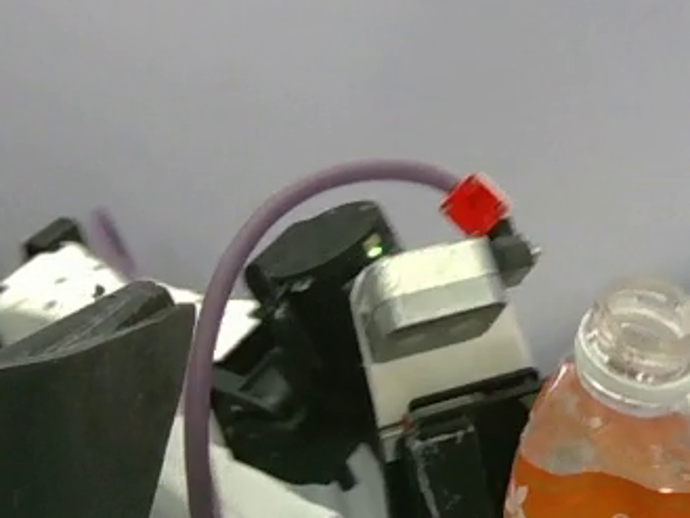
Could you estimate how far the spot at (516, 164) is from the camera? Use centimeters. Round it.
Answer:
82 centimeters
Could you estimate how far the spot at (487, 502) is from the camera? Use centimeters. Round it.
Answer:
30 centimeters
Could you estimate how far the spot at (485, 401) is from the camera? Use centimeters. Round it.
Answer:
31 centimeters
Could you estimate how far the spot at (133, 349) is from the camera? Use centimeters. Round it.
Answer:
13 centimeters
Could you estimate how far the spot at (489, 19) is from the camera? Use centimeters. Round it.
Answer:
75 centimeters
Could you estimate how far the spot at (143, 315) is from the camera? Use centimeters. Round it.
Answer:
14 centimeters
